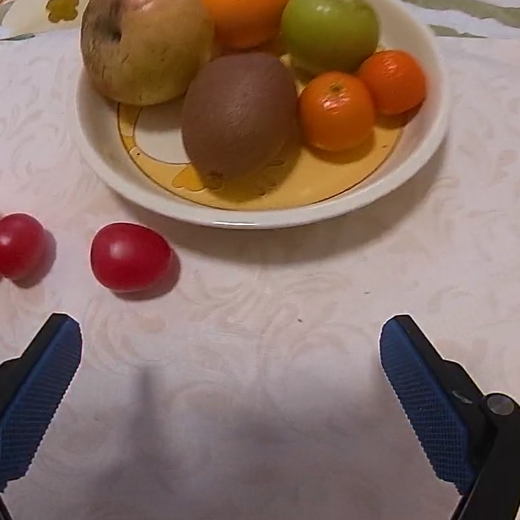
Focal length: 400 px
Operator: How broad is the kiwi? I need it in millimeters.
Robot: ~49 mm.
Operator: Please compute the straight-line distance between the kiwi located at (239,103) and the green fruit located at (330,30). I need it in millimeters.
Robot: ~65 mm.
